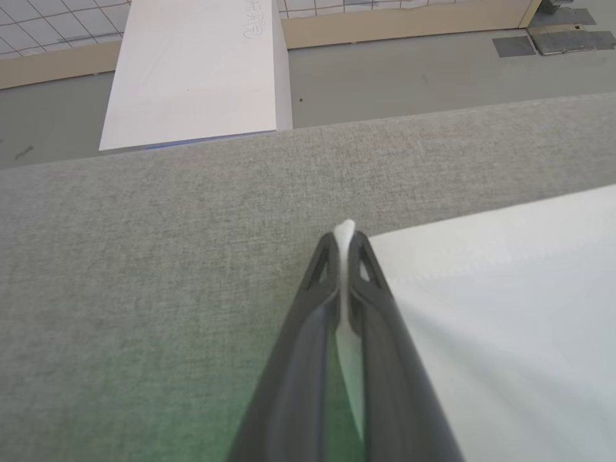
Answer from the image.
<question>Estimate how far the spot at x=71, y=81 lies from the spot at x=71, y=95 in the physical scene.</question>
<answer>3.0 centimeters</answer>
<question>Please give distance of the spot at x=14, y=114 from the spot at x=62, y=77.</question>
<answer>10.1 centimeters</answer>
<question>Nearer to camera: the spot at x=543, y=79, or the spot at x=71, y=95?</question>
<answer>The spot at x=543, y=79</answer>
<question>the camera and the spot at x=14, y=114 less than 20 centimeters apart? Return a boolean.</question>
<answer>False</answer>
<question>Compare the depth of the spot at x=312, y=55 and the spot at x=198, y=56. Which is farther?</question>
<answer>The spot at x=312, y=55</answer>
